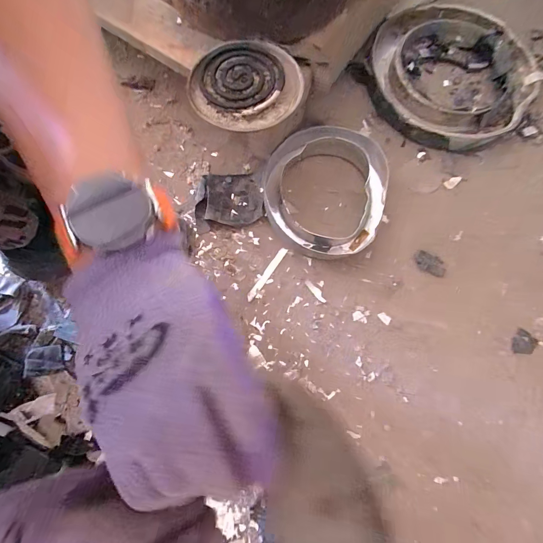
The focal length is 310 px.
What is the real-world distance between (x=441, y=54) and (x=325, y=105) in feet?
0.860

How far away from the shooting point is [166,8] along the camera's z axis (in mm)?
455

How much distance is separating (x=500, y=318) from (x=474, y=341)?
2.21 inches

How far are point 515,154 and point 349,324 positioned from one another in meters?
0.424

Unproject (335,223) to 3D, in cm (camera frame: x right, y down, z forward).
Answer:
(10.4, -7.6, 50.3)

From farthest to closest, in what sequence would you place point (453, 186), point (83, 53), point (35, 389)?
point (453, 186) > point (35, 389) > point (83, 53)

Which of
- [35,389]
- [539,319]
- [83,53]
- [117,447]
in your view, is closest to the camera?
[117,447]

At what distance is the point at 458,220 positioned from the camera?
50.7 centimetres

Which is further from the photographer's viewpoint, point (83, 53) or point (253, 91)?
point (253, 91)

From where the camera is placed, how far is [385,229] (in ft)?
1.660

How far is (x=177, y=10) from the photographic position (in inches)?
17.57

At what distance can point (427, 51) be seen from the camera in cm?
58.0

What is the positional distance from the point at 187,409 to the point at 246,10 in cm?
46.9

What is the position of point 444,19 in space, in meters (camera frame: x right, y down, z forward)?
(0.307, -0.446, 0.556)

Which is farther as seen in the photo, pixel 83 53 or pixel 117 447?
pixel 83 53

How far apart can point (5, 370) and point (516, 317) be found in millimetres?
726

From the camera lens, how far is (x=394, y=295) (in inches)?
18.77

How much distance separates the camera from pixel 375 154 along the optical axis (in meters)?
0.499

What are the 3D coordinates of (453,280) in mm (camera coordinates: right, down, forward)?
(282, 14, 482)

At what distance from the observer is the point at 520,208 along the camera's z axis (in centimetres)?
51.1

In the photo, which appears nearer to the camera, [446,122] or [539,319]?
[539,319]

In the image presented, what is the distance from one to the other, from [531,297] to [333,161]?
14.75 inches

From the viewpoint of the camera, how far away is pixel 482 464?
41.7 centimetres
